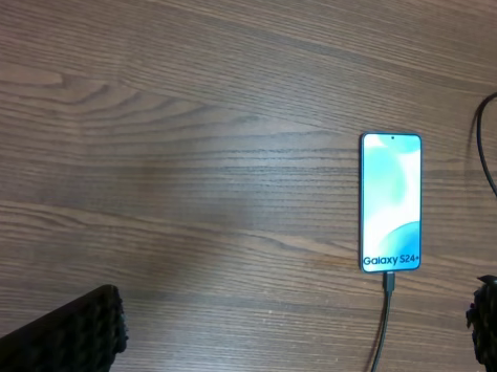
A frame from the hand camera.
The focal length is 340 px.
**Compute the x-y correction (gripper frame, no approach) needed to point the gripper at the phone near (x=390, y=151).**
Right 4.6 inches and down 2.5 inches.

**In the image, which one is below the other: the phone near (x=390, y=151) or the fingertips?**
The fingertips.

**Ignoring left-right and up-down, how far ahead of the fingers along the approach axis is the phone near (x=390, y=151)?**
11.6 inches.

